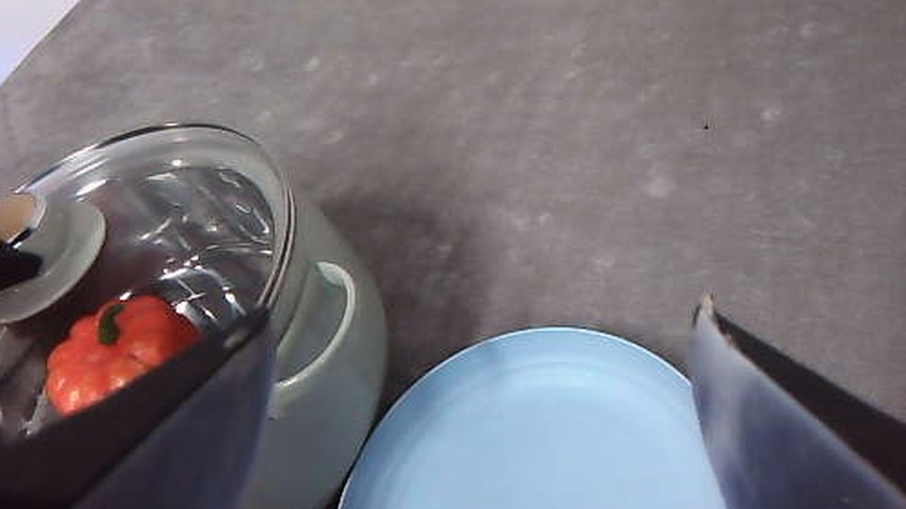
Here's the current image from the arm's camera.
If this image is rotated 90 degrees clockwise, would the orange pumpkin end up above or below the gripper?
above
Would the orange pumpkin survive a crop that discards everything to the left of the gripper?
no
